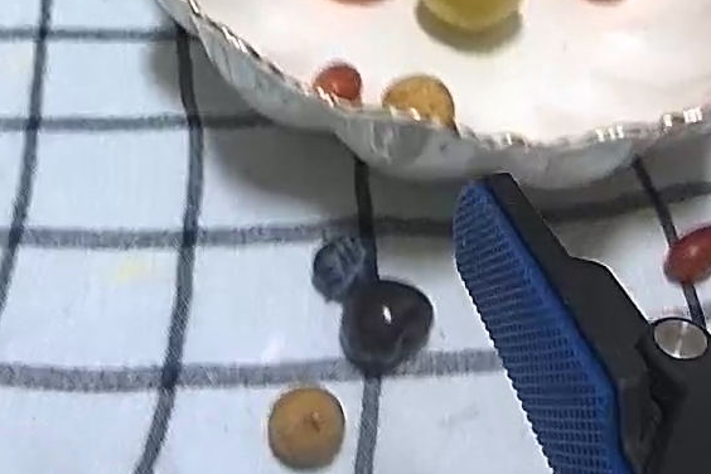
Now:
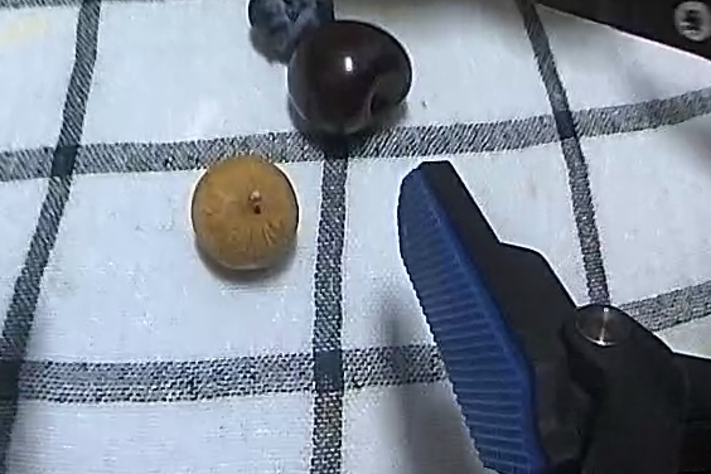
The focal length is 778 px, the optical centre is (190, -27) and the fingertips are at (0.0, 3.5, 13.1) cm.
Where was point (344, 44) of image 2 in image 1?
[384, 299]
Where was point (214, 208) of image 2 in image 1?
[284, 425]
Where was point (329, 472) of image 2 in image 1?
out of view
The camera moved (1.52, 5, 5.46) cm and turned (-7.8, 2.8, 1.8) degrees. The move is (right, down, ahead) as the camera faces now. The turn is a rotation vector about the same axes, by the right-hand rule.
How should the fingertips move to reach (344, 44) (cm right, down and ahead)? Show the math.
Same point in image 1: (384, 299)
Lens distortion: too large to triangulate
Depth by eye ≈ 16.9 cm
Right of the camera = (x − centre x) × depth ÷ focal length = (344 − 190) × 16.9 ÷ 778 = 3.3 cm
Down from the camera = (y − centre y) × depth ÷ focal length = (44 − (-27)) × 16.9 ÷ 778 = 1.5 cm
Offset = (right, down, depth) − fingertips = (3.3, 1.5, 16.9) − (0.0, 3.5, 13.1) = (3.3, -2.0, 3.8) cm
If I closed now, would that point be between the fingertips? no
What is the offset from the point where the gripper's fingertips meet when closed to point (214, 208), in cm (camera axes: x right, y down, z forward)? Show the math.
Same point in image 1: (284, 425)
Lens distortion: too large to triangulate
Depth by eye ≈ 14.3 cm
Right of the camera ≈ 0.5 cm
Down from the camera ≈ 4.5 cm
Offset = (right, down, depth) − fingertips = (0.5, 4.5, 14.3) − (0.0, 3.5, 13.1) = (0.5, 1.0, 1.2) cm
If I closed now, would that point be between the fingertips? maybe
